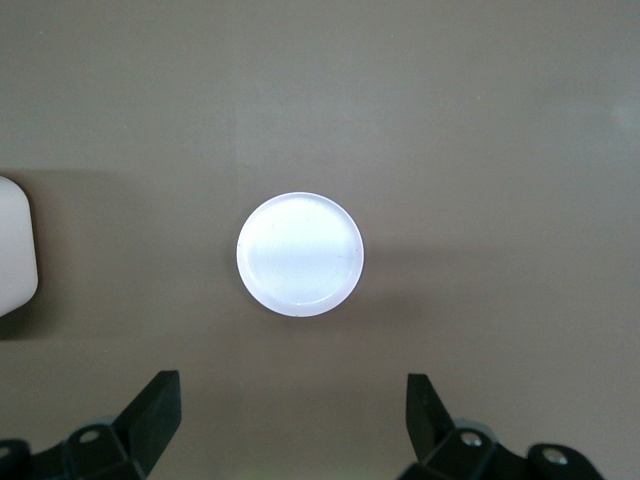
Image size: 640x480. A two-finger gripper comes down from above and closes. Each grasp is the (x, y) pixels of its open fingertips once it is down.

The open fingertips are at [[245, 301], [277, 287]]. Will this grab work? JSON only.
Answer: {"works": true}

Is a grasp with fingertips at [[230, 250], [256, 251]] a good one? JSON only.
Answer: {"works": true}

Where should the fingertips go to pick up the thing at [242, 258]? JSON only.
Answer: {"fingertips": [[343, 250], [370, 241]]}

